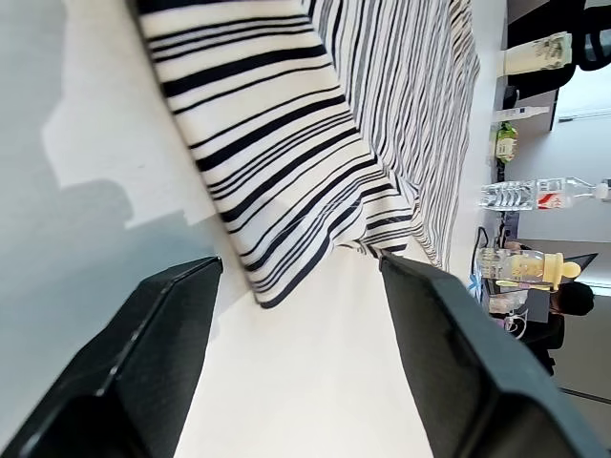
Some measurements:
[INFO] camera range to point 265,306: 0.119 m
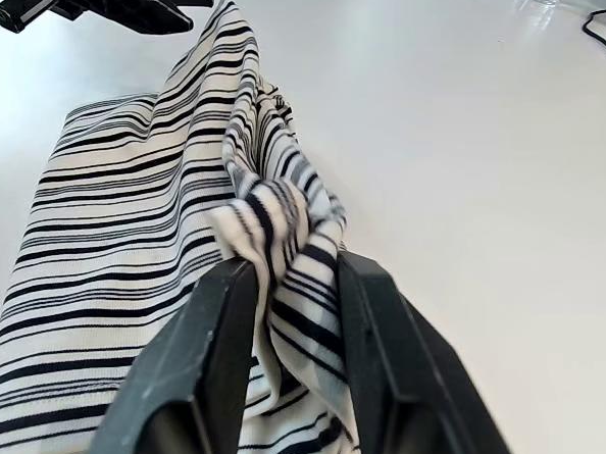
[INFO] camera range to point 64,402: 0.116 m
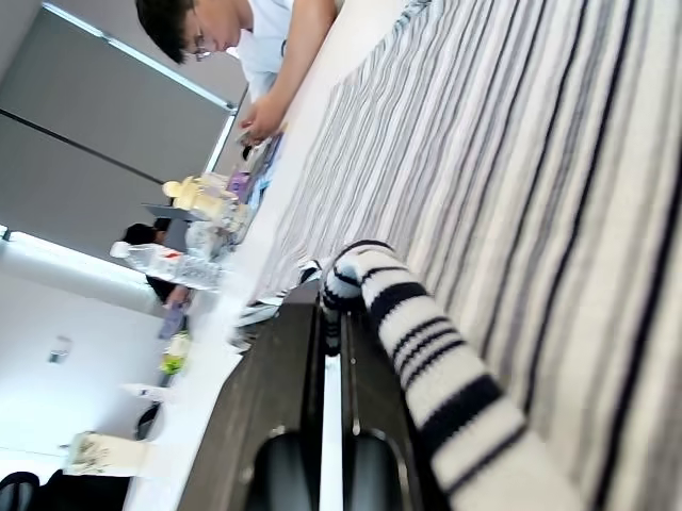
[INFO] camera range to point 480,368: 0.059 m
